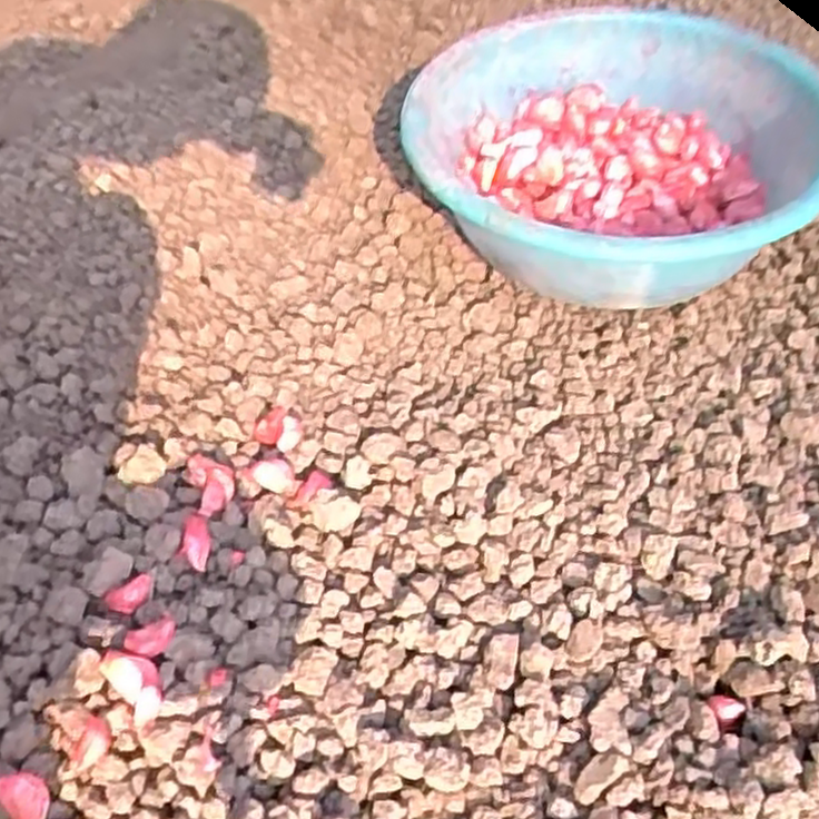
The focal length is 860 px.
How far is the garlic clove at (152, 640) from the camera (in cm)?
46.5
